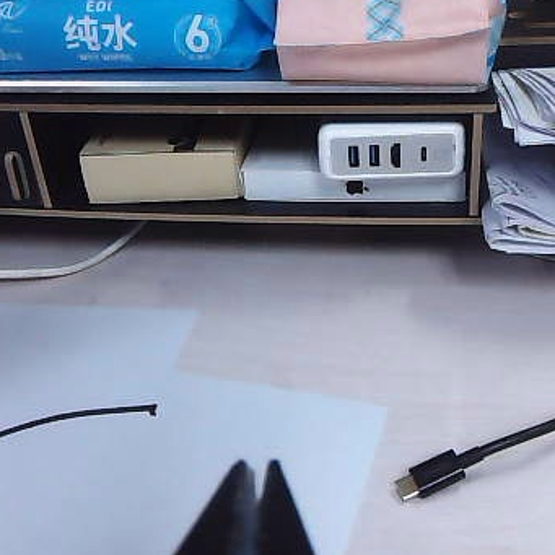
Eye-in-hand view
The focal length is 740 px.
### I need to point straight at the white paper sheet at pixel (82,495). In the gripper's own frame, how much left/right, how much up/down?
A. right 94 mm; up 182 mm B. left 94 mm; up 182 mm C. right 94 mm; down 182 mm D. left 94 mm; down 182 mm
D. left 94 mm; down 182 mm

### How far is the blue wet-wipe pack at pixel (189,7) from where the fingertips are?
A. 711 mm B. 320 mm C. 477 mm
B. 320 mm

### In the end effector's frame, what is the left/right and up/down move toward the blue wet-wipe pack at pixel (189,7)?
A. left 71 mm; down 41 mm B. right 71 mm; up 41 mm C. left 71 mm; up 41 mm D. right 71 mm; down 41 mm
A. left 71 mm; down 41 mm

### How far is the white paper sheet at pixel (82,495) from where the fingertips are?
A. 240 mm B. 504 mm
A. 240 mm

